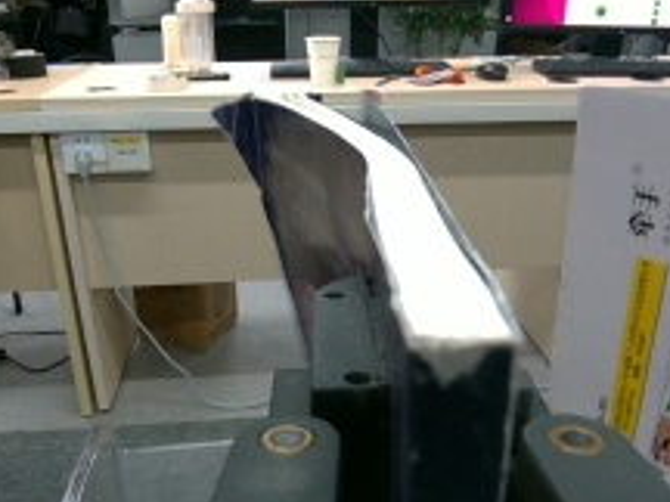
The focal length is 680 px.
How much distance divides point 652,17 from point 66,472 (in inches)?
68.25

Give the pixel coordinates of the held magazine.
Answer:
(429, 379)

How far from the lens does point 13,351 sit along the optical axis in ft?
6.111

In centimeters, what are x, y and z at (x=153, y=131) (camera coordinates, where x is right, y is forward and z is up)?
(-36.3, 136.1, 23.8)

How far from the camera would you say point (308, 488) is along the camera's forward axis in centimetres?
6.3

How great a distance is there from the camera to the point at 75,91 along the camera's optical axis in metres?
1.400

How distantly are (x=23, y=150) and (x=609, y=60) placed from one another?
1375 mm

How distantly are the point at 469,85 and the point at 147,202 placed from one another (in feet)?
2.386

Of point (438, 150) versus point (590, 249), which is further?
point (438, 150)

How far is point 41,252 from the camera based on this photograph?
1.436 metres

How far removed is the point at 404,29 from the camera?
11.079ft

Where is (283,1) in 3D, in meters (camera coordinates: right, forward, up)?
(-0.122, 1.635, 0.594)

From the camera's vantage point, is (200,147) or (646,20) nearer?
(200,147)

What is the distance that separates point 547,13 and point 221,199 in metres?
0.950

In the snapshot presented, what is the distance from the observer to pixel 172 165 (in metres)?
1.391

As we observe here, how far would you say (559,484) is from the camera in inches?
2.48

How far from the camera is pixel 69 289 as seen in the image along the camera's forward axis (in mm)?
1467

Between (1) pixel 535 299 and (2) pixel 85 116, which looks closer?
(2) pixel 85 116
